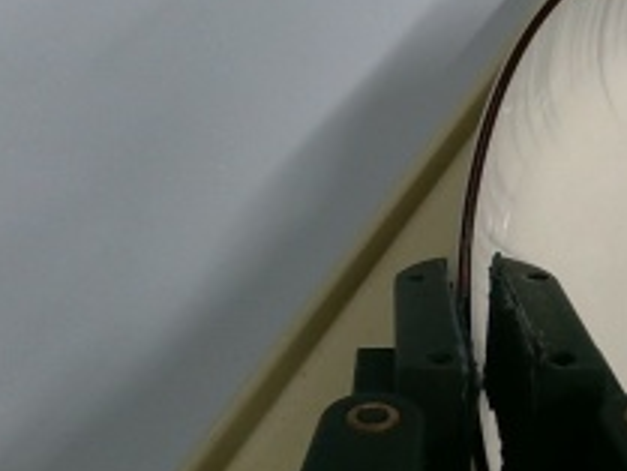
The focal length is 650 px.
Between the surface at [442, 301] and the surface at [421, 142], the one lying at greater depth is the surface at [421, 142].
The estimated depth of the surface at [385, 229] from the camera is 15.0 cm.
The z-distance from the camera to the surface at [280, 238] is 15.5 cm.
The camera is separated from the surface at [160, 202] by 15.5 cm.
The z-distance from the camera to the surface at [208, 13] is 17.0 cm.
